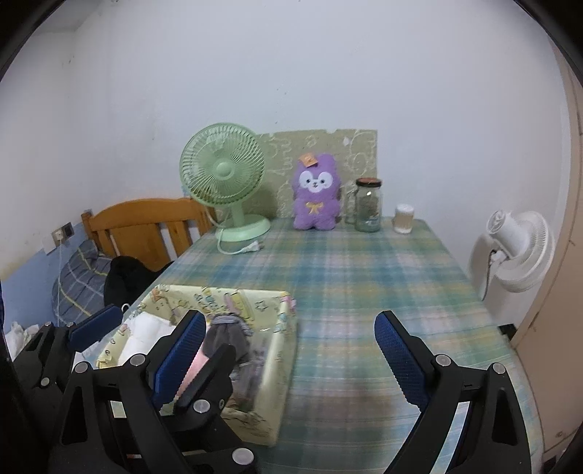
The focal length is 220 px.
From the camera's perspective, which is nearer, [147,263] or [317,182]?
[317,182]

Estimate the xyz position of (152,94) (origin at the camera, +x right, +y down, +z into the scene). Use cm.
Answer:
(-52.1, -59.8, 57.9)

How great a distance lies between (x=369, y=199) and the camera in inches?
21.94

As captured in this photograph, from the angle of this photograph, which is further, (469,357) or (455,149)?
(455,149)

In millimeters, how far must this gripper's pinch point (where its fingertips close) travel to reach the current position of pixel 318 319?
227

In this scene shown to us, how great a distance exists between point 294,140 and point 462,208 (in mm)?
616

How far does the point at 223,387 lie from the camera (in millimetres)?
89

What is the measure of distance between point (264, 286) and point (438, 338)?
325mm

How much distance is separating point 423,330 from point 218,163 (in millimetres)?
529

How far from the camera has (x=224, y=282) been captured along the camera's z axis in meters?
0.452

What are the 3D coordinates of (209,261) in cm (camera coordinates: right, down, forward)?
(-19.9, 2.7, 53.3)

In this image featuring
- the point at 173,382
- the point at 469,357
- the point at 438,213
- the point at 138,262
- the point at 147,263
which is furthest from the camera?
the point at 147,263

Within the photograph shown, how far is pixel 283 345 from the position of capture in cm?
20.1

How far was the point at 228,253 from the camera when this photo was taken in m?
0.556

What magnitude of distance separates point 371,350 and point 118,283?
0.889m

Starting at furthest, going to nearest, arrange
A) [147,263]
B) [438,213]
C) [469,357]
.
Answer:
[147,263], [438,213], [469,357]

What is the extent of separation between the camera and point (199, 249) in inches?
23.71

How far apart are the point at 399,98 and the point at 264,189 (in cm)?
53.0

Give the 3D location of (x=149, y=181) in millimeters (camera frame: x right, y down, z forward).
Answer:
(-572, -286, 758)

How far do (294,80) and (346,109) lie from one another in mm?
179

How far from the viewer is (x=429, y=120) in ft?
1.644

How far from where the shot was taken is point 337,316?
1.115 ft

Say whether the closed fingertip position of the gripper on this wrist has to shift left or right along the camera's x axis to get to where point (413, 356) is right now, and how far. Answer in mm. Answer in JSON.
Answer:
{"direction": "right", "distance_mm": 47}

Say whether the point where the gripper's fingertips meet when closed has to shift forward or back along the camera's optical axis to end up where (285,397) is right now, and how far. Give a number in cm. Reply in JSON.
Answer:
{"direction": "forward", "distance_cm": 9.3}

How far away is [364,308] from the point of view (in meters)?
0.348

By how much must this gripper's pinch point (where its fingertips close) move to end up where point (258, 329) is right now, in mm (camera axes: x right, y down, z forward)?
(-41, 63, 142)

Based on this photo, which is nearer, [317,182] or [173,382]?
[173,382]
